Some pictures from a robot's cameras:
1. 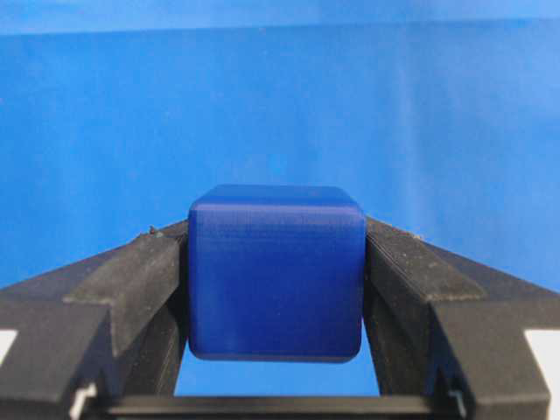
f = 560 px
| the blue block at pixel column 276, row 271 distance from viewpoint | 13.1 cm |
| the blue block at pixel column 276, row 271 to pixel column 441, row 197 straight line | 23.8 cm |
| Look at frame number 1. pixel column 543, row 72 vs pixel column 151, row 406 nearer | Pixel column 151, row 406 |
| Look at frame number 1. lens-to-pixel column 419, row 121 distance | 34.1 cm |
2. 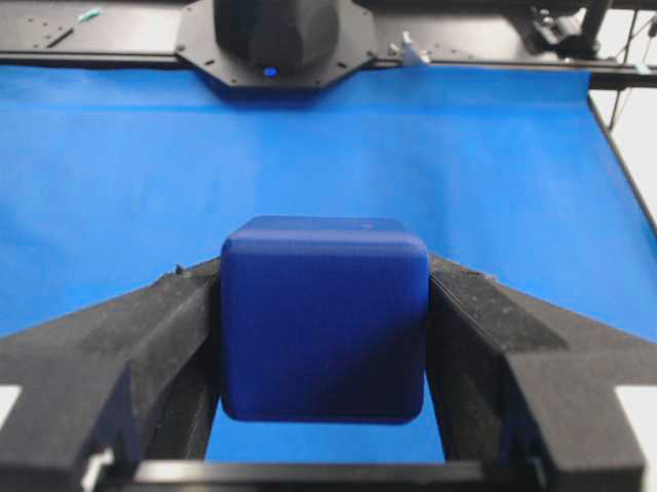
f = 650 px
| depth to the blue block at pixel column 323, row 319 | 13.4 cm |
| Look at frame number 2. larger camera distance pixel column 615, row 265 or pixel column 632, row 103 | Pixel column 632, row 103 |
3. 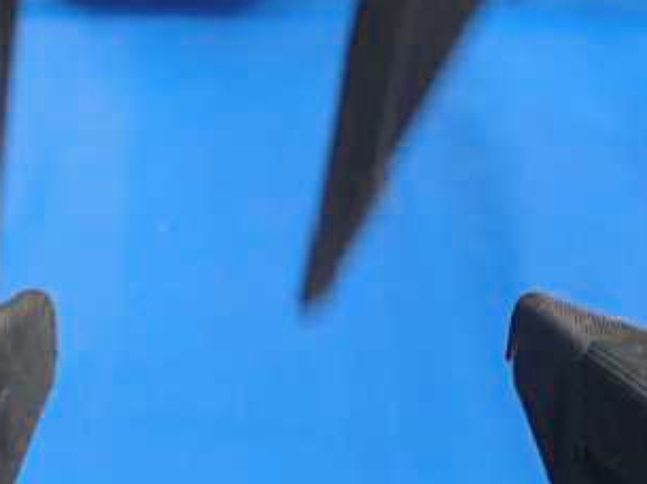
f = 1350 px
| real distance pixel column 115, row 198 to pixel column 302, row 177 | 7.8 cm |
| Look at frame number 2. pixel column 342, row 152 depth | 58.5 cm |
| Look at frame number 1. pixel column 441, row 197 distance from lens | 34.4 cm |
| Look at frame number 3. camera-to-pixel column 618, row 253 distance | 54.4 cm |
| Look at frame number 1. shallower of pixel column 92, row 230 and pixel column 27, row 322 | Pixel column 27, row 322 |
